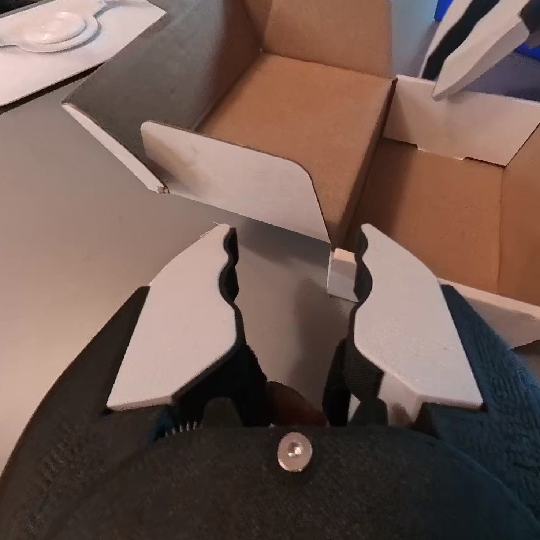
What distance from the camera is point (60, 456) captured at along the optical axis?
2.33 inches

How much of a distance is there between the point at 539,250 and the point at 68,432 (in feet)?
0.670

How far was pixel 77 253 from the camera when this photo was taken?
21.5 centimetres

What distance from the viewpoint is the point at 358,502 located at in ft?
0.149

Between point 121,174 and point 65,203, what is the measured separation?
0.045 meters

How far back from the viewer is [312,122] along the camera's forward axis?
17.9 centimetres

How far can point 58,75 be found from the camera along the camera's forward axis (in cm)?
30.1

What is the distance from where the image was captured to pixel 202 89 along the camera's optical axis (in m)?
0.179

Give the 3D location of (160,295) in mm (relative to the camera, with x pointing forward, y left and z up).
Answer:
(92, 31, -7)

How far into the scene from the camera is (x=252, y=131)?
0.179m

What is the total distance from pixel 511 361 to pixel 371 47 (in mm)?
209

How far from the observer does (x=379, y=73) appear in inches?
7.56

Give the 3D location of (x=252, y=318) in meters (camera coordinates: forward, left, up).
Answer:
(0.184, 0.009, -0.028)

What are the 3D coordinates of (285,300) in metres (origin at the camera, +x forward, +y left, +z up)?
(0.187, -0.012, -0.018)

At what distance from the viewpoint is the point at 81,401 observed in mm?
67

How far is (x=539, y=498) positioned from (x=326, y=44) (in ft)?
0.798

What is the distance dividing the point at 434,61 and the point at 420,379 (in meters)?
0.226

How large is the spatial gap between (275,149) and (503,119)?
164mm
